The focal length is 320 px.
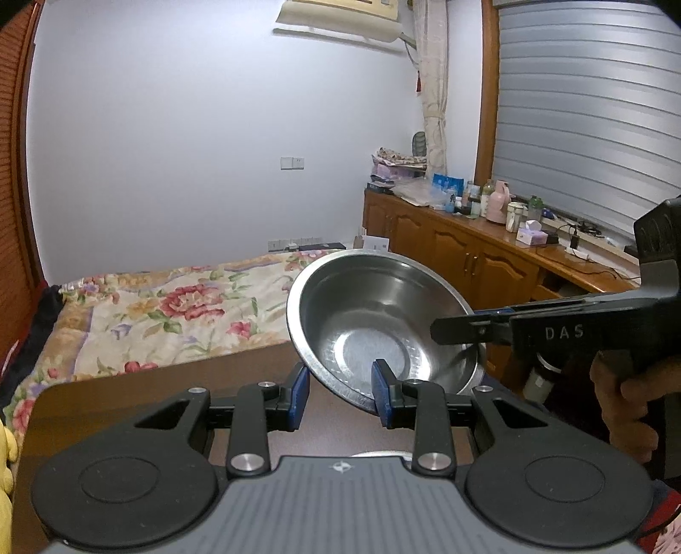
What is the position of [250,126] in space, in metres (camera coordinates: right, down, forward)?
(-0.591, -1.058, 1.710)

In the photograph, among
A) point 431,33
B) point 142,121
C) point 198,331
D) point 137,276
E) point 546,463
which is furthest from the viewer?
point 431,33

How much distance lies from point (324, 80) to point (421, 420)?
2237 millimetres

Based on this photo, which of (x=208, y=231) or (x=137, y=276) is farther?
(x=208, y=231)

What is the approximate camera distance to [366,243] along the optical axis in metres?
2.173

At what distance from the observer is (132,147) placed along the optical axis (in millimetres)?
1417

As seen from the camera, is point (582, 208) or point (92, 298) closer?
point (92, 298)

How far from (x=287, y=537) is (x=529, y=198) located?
1.885m

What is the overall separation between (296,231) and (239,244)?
1.343ft

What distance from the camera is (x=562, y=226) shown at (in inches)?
50.61

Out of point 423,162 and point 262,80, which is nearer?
point 262,80

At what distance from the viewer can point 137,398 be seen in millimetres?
344

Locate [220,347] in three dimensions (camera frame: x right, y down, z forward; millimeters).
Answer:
(-366, 145, 877)

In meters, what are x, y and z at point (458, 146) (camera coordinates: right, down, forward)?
(0.743, -0.992, 1.831)

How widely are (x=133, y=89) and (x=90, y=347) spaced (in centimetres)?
153.2

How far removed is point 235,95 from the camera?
61.89 inches

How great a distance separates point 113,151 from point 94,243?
59.3 cm

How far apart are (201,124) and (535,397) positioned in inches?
93.47

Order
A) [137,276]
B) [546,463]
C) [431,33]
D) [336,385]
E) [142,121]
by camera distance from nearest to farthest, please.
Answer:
[546,463] < [336,385] < [137,276] < [142,121] < [431,33]

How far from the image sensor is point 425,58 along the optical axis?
1.653m

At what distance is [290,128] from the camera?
182.8 centimetres

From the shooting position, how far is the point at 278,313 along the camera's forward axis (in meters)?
1.060

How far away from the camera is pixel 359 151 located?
2107 mm
